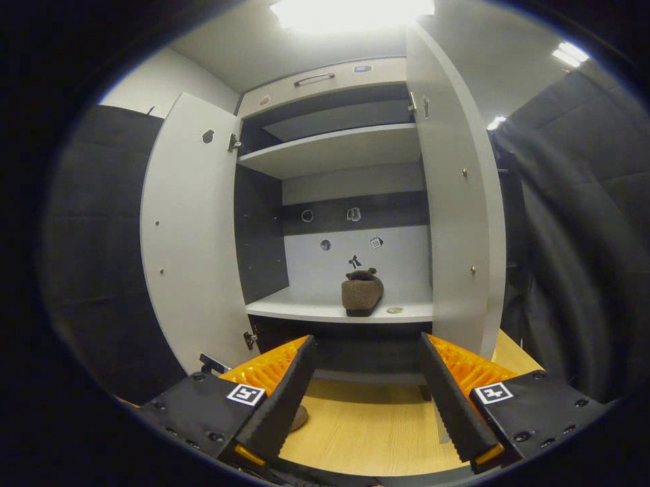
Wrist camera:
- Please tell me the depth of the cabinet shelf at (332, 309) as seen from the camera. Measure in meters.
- 0.504 m.
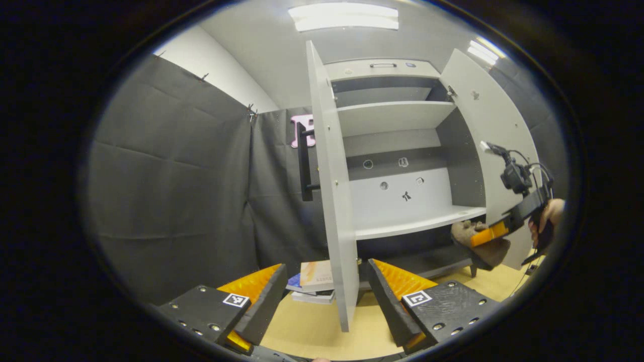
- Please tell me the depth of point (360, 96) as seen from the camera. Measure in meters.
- 0.653 m.
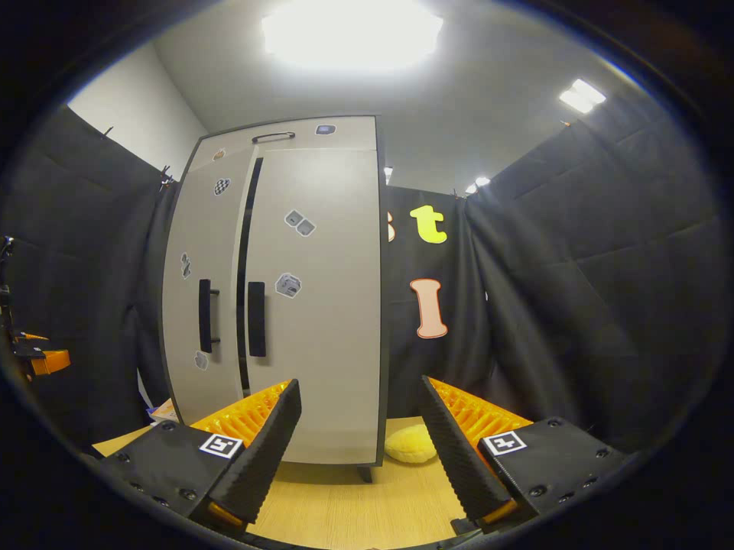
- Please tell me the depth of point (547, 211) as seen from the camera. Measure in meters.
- 0.747 m.
